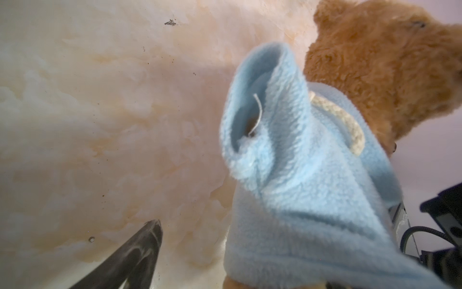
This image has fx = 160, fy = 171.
Someone directly in front of the camera, looking back at it, wants to face the teddy bear at (329, 117). Should they turn right or left?
left
Would nudging the camera leftward bring the light-blue fleece shirt at (310, 234) closer to the middle of the view?
no
To push the light-blue fleece shirt at (310, 234) off the nearer of the photo's left and right edges, which side of it do I poke, right or left?
left
If I widen the canvas only on the side where the teddy bear at (329, 117) lies relative to the gripper, do I extend the left or right edge?
right
